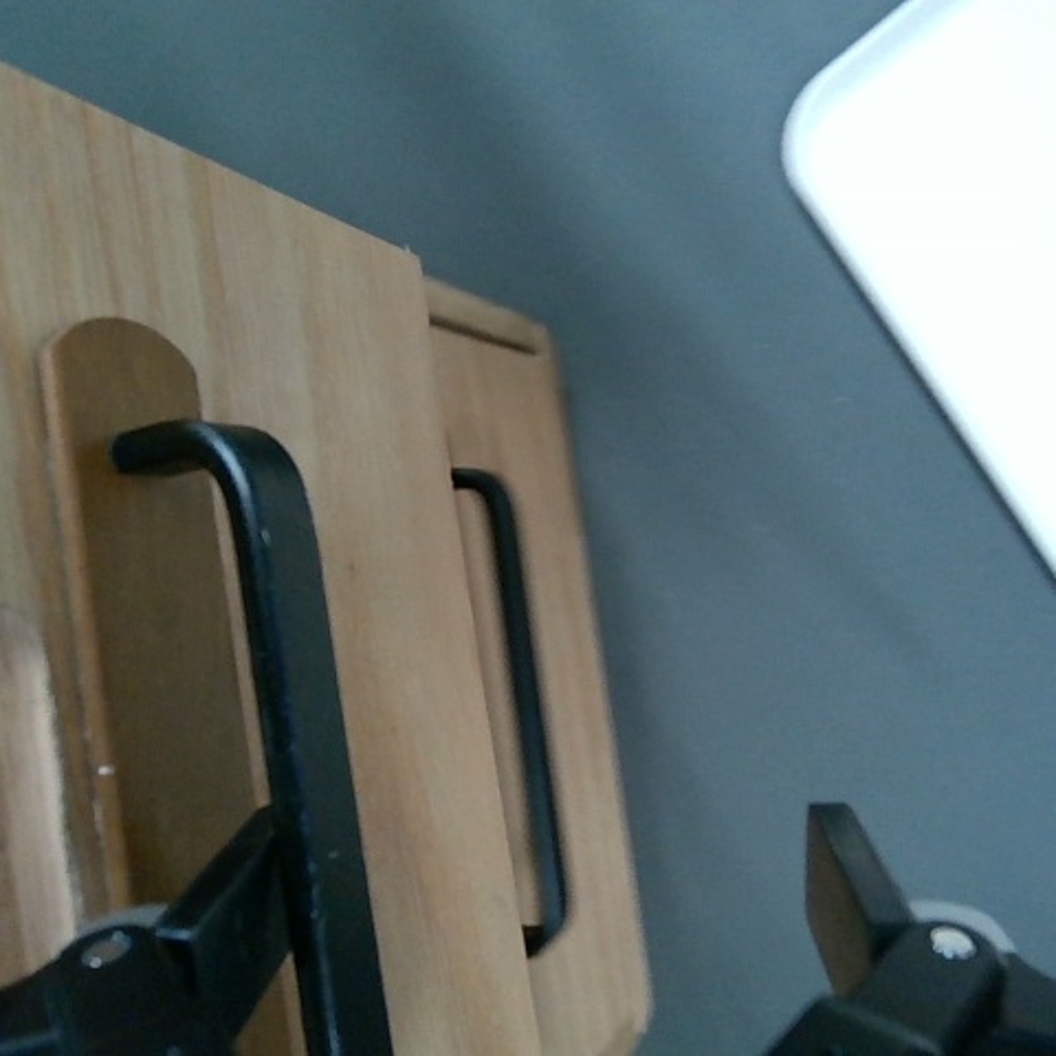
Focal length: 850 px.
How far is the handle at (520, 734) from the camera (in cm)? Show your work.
Real span ≈ 16.4 cm
Opposite edges: (480, 472), (552, 937)
Span in the image = √((552 − 480)² + (937 − 472)²) = 471 px
Depth = focal length × real span / span in the image = 850 × 16.4 / 471 = 29.6 cm
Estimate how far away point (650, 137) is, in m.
0.399
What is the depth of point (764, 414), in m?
0.383
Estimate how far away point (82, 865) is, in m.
0.142
